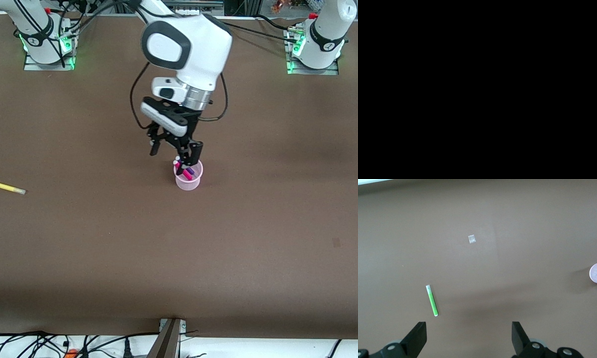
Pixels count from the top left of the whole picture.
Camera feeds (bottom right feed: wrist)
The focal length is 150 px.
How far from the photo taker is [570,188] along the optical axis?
0.54 metres

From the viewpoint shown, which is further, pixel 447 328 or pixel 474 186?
pixel 447 328

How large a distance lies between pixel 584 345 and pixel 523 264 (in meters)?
0.41

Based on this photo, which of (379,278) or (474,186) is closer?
(474,186)

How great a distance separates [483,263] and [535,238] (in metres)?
0.23

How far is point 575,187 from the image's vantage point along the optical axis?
0.54 metres

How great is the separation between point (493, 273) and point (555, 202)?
0.36 metres

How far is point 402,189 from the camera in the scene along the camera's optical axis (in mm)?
571

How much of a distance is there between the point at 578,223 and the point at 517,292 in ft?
1.16

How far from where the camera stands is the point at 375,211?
1.910 ft

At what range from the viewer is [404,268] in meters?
0.59

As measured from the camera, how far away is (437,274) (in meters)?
0.59

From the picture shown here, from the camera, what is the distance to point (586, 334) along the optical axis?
574 mm

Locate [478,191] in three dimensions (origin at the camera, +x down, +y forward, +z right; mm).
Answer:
(-307, 558, -2)

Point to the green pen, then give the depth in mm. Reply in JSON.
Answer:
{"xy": [432, 302], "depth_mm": 592}

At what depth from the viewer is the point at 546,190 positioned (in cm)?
54.6

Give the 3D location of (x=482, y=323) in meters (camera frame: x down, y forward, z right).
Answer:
(0.219, 0.592, 0.014)
